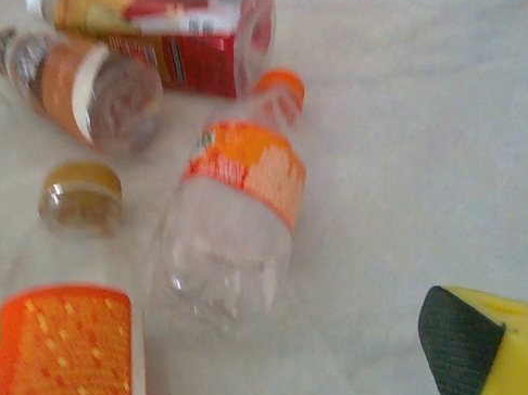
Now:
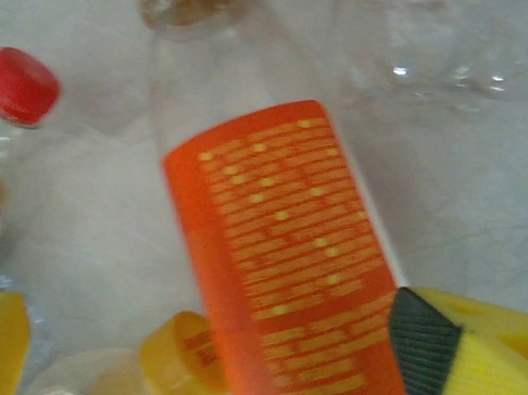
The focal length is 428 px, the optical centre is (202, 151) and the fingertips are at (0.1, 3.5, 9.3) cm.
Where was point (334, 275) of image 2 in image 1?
out of view
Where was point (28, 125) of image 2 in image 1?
out of view
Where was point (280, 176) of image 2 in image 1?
[75, 333]
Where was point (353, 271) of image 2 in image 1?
out of view
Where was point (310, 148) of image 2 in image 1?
[106, 322]
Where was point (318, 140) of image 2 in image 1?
[115, 319]
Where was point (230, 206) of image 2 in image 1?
[29, 345]
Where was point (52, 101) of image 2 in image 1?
out of view
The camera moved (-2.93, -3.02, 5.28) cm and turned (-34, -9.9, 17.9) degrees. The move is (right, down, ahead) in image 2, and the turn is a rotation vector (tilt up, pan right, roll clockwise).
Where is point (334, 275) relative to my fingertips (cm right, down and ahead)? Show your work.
Match in image 1: out of view, so can't triangulate
Depth by eye ~ 10.3 cm
Right of the camera = (x - centre x) * depth / focal length = (334 - 202) * 10.3 / 428 = 3.2 cm
Down from the camera = (y - centre y) * depth / focal length = (275 - 151) * 10.3 / 428 = 3.0 cm
Offset = (right, down, depth) - fingertips = (3.2, 3.0, 10.3) - (0.1, 3.5, 9.3) = (3.1, -0.5, 1.0) cm
Would the fingertips close on that exact spot? maybe
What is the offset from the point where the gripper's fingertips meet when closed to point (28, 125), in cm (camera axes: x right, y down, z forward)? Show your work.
Match in image 1: out of view, so can't triangulate
Depth by eye ~ 17.5 cm
Right of the camera = (x - centre x) * depth / focal length = (28 - 202) * 17.5 / 428 = -7.1 cm
Down from the camera = (y - centre y) * depth / focal length = (125 - 151) * 17.5 / 428 = -1.1 cm
Offset = (right, down, depth) - fingertips = (-7.1, -1.1, 17.5) - (0.1, 3.5, 9.3) = (-7.2, -4.6, 8.2) cm
Would the fingertips close on that exact spot? no
